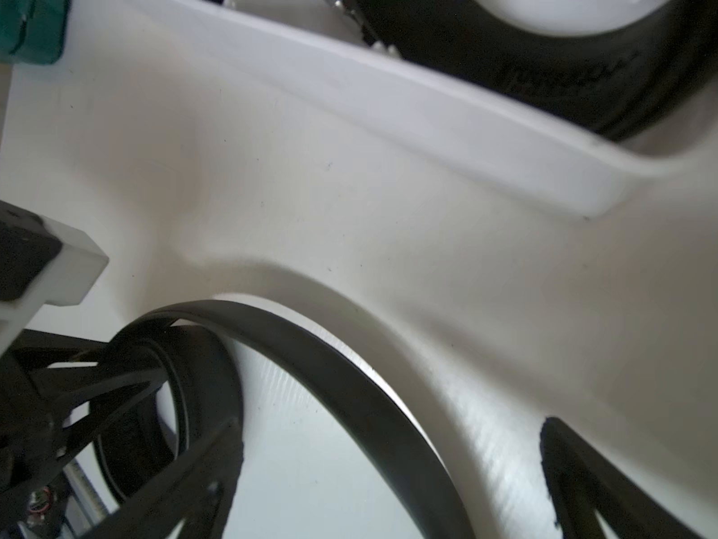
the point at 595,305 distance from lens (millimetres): 111
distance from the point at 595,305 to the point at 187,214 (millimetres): 250
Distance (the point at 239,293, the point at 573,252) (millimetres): 185
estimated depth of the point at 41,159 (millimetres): 348
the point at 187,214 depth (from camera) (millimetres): 228
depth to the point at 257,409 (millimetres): 195
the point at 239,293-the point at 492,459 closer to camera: point at 492,459
